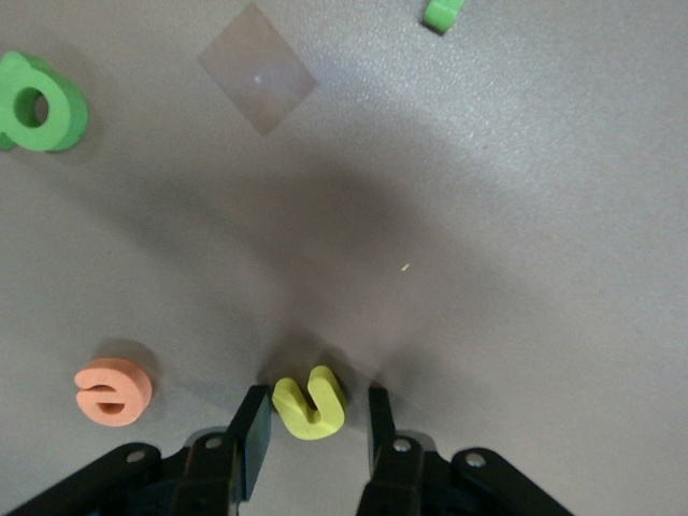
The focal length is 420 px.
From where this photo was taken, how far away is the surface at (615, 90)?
0.121 m

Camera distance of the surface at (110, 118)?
0.130 m

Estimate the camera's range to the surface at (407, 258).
0.139 m

